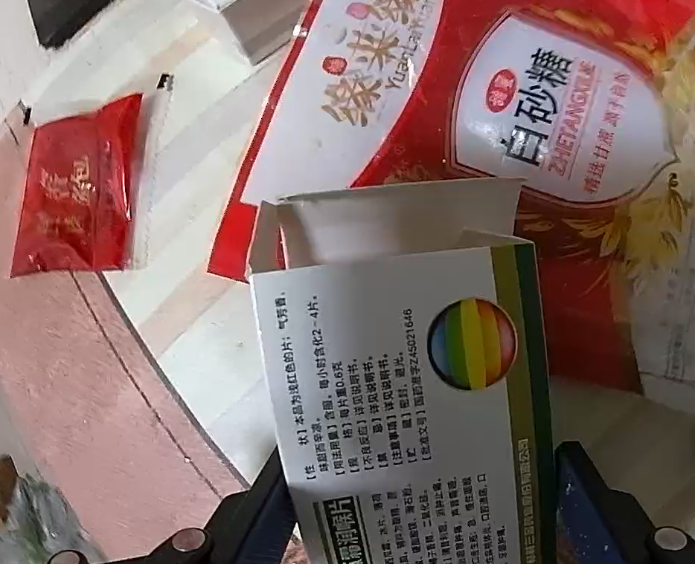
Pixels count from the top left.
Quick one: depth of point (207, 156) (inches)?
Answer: 6.1 inches
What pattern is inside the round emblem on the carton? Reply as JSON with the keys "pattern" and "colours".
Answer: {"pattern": "stripes", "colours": ["blue", "green", "yellow", "orange", "red"]}
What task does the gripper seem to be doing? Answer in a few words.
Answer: Picking up a medicine box
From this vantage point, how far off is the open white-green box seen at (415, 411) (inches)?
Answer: 3.6 inches
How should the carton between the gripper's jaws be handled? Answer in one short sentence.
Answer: Grip it gently so that the thin card doesn't get crushed.
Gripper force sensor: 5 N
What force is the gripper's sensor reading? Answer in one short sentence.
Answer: The gripper's force sensor reads 5 N.
